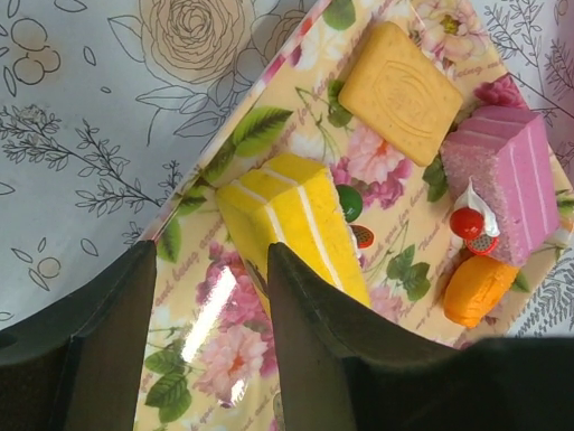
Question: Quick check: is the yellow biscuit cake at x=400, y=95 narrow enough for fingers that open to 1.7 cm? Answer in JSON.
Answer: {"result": false}

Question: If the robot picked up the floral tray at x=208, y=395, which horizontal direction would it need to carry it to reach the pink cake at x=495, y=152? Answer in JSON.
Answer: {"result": "right"}

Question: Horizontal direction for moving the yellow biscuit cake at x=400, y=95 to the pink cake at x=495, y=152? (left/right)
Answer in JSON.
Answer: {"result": "right"}

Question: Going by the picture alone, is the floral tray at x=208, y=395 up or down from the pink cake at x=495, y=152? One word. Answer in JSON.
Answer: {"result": "down"}

